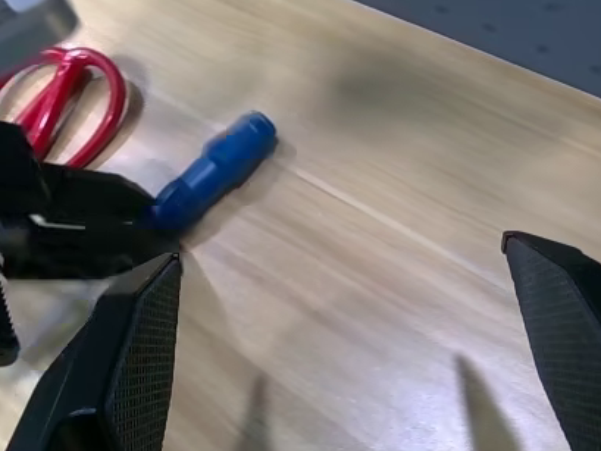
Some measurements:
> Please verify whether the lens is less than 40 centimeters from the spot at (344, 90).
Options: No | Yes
Yes
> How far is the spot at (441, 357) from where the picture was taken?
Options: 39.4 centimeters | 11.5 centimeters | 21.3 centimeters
21.3 centimeters
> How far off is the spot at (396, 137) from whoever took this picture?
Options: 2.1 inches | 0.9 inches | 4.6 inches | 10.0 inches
10.0 inches
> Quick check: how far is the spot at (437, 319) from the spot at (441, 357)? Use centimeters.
1.5 centimeters
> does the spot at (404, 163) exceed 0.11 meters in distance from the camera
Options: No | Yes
Yes
